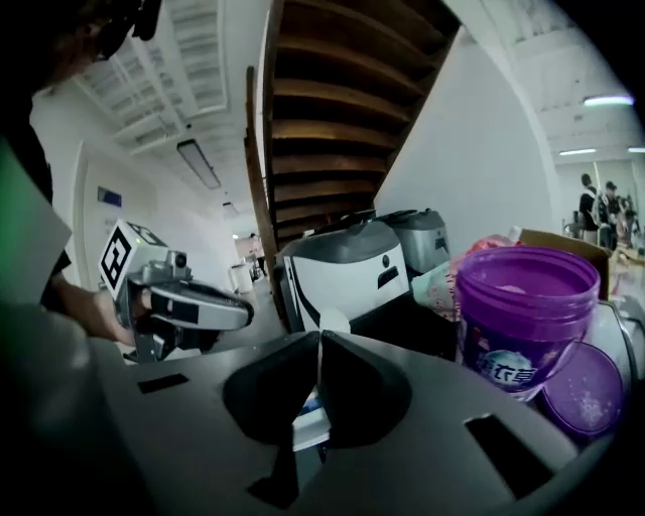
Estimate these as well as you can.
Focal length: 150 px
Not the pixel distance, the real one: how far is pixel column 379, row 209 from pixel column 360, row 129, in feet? around 3.1 feet
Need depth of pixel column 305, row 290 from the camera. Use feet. around 2.1 feet
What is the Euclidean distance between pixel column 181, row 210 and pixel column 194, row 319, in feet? around 10.0 feet
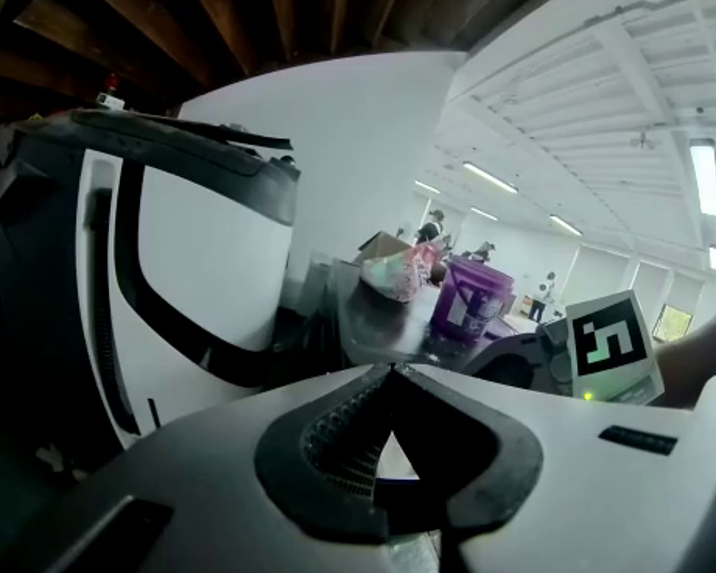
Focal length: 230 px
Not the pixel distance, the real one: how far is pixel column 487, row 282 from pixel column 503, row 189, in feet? around 15.1 feet
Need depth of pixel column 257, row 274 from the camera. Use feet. around 1.4 feet
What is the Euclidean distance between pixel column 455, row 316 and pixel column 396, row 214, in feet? around 4.5 feet
